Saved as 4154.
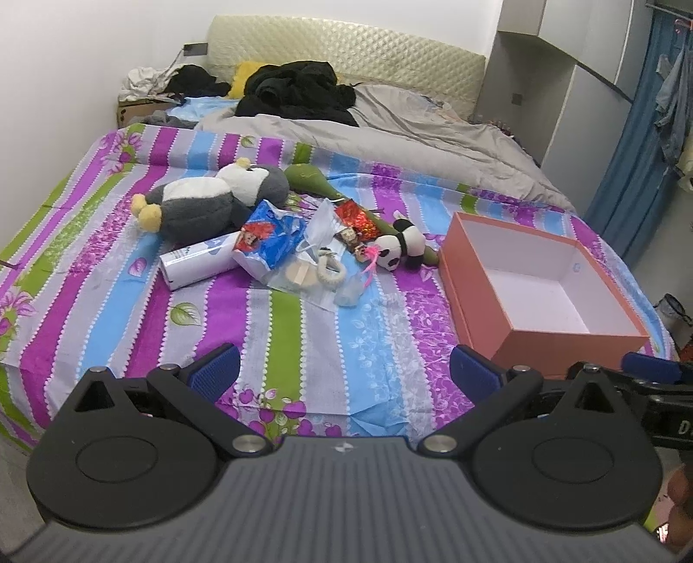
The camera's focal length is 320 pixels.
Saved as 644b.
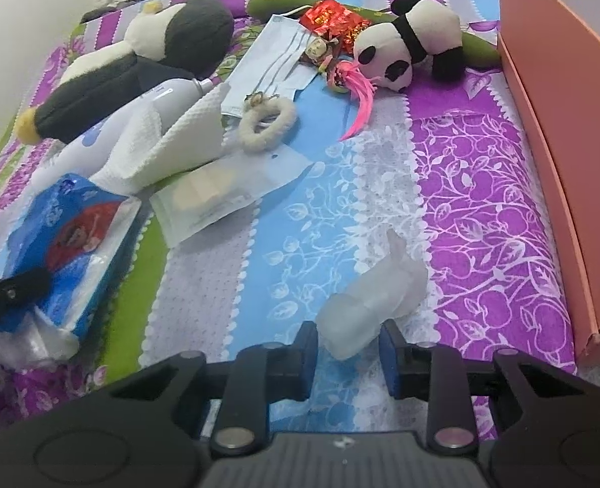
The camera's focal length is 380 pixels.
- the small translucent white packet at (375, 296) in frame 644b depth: 15 cm
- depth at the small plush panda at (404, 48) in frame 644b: 29 cm
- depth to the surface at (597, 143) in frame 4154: 171 cm
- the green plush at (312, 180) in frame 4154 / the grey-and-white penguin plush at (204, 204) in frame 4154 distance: 32 cm
